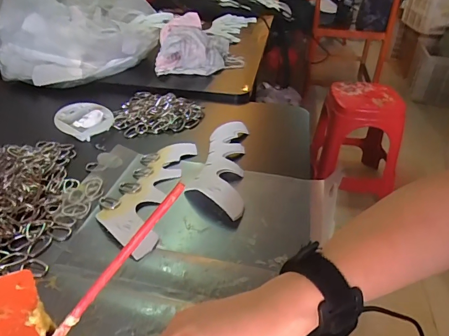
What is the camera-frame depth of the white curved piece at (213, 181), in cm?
50.0
